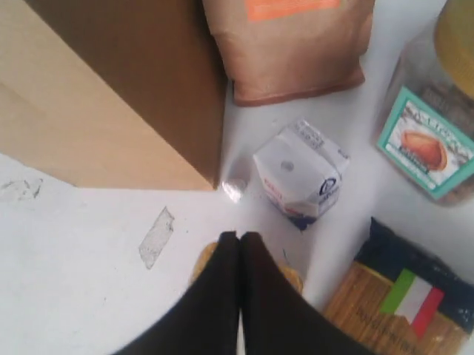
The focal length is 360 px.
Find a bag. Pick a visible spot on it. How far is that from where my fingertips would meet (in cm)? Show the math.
Where the fingertips would meet: at (241, 258), depth ≈ 12.0 cm
Bag: at (286, 49), depth ≈ 28.2 cm
Forward = object depth - fingertip depth = 28.2 - 12.0 = 16.2 cm
Right of the fingertips ≈ 3.8 cm
Down from the fingertips ≈ -11.8 cm
Straight-line distance = sqrt(forward^2 + right^2 + down^2) = sqrt(16.2^2 + 3.8^2 + (-11.8)^2) = 20.4 cm
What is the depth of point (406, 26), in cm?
35.1
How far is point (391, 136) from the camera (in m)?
0.27
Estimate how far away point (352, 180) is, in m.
0.31
